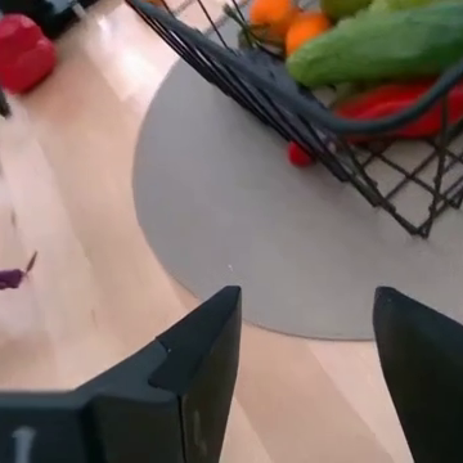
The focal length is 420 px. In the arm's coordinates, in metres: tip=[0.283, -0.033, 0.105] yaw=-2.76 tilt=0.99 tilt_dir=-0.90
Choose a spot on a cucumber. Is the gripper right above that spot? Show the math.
Cucumber: pixel (426, 37)
Going straight down, the gripper lands at: (387, 390)
Gap right in the picture ≈ 0.055 m
Gap up in the picture ≈ 0.172 m
Picture right, in the arm's axes = (cos(yaw), sin(yaw)) = (cos(-2.76), sin(-2.76)) = (-0.928, -0.372)
Picture up, in the arm's axes = (-sin(yaw), cos(yaw)) = (0.372, -0.928)
Move = gap right × picture right + gap up × picture up = 0.055 × (-0.928, -0.372) + 0.172 × (0.372, -0.928) = (0.013, -0.180) m
Goal = tip + move = (0.283, -0.033) + (0.013, -0.180) = (0.296, -0.213) m
Length of the move = √(0.013² + (-0.180)²) = 0.180 m
Lined up (within 0.02 m)? 0.180 ≥ 0.02, so no
